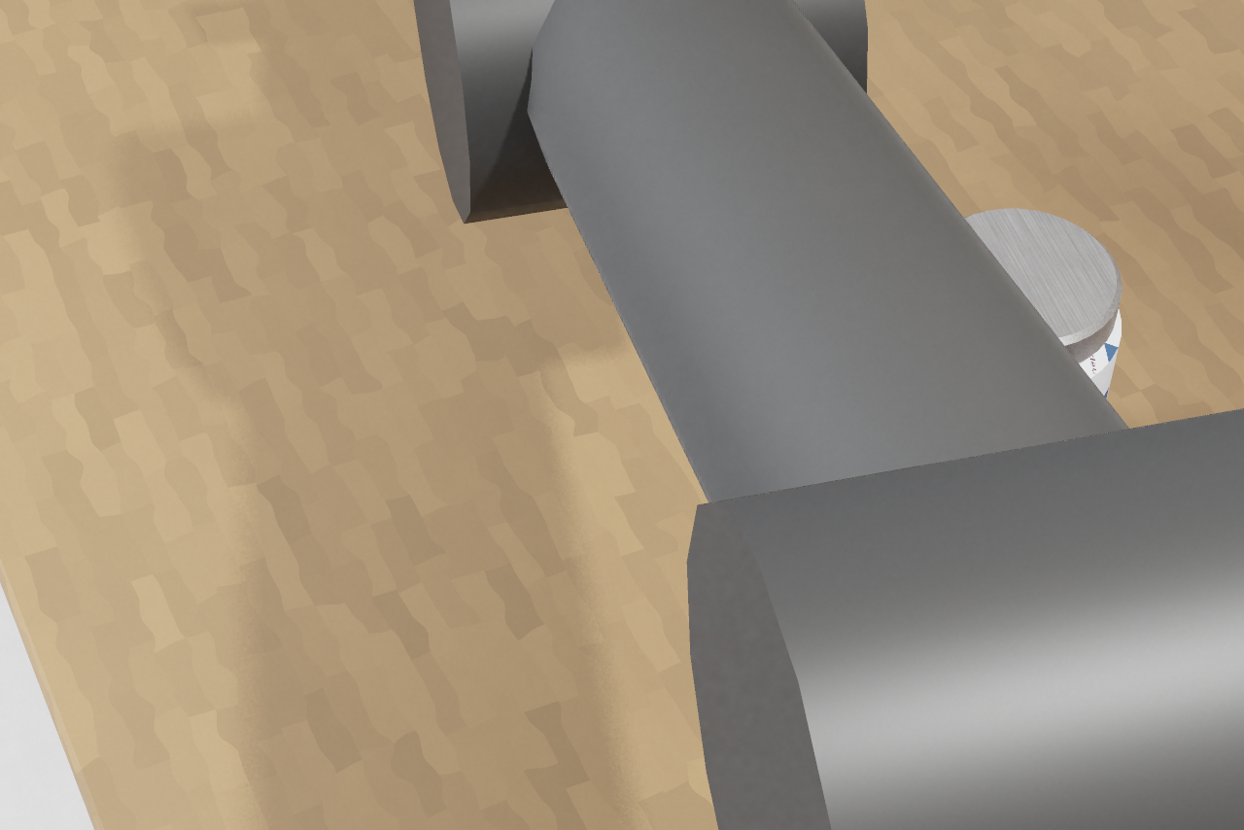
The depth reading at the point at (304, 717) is 77 centimeters.
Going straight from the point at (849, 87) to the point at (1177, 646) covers 22 centimeters.
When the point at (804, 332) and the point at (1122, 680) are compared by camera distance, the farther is the point at (804, 332).
